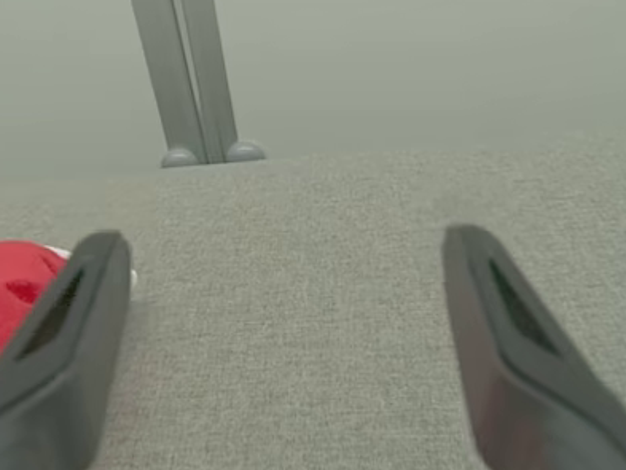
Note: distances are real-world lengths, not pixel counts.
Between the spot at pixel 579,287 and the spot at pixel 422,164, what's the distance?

About 13.8cm apart.

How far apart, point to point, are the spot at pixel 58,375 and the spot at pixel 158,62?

Around 70.0cm.

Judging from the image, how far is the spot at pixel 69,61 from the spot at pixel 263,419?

Straight line: 55.6cm.

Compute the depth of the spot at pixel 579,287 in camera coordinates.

Looks like 33.9cm.

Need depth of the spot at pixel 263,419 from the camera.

I'd estimate 29.2cm.

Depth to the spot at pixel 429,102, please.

Somewhere near 75.6cm.

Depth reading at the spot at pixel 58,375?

I'd say 8.1cm.

